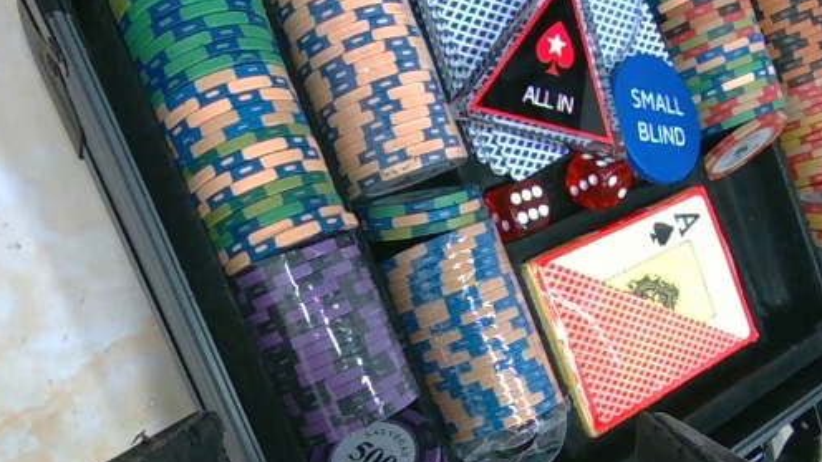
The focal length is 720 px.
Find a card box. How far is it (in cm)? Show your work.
Pixel: (642, 315)
Edges: (609, 226), (680, 387)
Size in pixels = sqrt((680 - 609)**2 + (387 - 226)**2) = 176 px
Actual size ~ 6.5 cm
Depth = focal length * actual size / size in pixels = 720 * 6.5 / 176 = 26.6 cm
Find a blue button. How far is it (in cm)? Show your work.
Pixel: (660, 116)
Edges: (640, 53), (672, 183)
Size in pixels = sqrt((672 - 640)**2 + (183 - 53)**2) = 134 px
Actual size ~ 4.9 cm
Depth = focal length * actual size / size in pixels = 720 * 4.9 / 134 = 26.3 cm
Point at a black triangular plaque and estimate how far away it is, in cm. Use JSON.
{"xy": [541, 67], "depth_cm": 23.5}
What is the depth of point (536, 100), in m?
0.236
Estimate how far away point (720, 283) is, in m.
0.276
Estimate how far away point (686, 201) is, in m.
0.271
